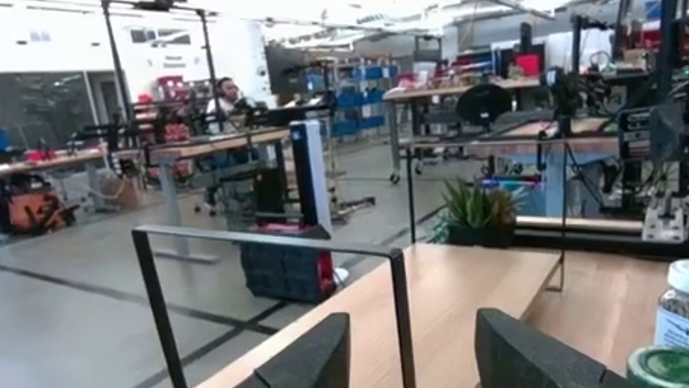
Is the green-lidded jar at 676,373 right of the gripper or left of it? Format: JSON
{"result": "right"}
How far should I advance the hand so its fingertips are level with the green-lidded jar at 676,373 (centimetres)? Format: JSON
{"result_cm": 14.9}
